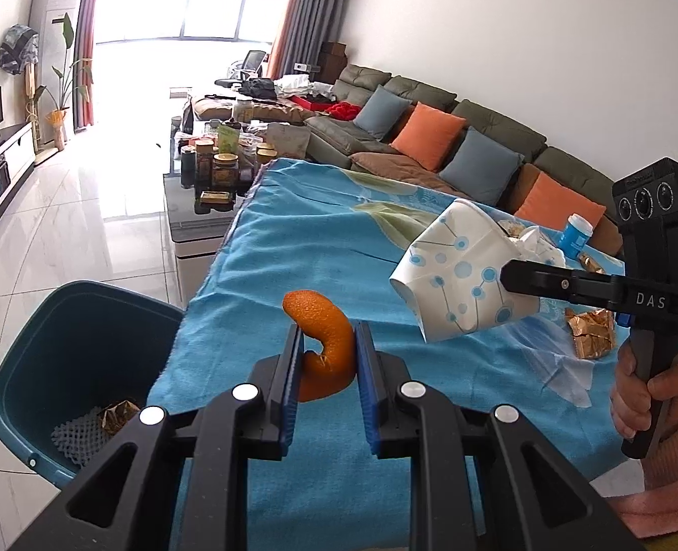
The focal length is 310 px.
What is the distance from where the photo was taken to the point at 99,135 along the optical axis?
7.291 ft

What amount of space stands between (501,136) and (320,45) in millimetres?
2710

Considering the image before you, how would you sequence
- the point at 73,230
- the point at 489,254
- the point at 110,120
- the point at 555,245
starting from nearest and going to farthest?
the point at 489,254 < the point at 555,245 < the point at 73,230 < the point at 110,120

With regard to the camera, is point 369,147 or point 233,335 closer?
point 233,335

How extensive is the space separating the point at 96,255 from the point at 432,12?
3075mm

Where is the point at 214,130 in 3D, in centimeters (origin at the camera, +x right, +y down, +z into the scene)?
(-63.4, -73.2, 136.0)

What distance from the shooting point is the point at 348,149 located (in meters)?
1.814

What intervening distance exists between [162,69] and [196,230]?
433.5 cm

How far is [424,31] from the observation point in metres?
2.026

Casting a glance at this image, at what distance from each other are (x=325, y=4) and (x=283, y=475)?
4146 millimetres

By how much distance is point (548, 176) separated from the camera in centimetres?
130.8

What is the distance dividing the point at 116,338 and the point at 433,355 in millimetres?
316

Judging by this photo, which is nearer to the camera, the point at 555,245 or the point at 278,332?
the point at 278,332

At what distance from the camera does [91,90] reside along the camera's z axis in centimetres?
202.1

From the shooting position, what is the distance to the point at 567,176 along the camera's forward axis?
1284mm

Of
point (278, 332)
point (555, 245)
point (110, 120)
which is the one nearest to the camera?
point (278, 332)

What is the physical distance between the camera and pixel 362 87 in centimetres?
245.0

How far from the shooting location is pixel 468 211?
193 millimetres

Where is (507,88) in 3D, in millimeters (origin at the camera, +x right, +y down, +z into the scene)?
(1174, -1242, 1593)

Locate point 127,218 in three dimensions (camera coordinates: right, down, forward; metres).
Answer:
(-1.178, -0.295, 1.411)

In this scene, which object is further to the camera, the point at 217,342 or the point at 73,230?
the point at 73,230

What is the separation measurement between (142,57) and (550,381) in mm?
5164

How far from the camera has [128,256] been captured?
1.216m
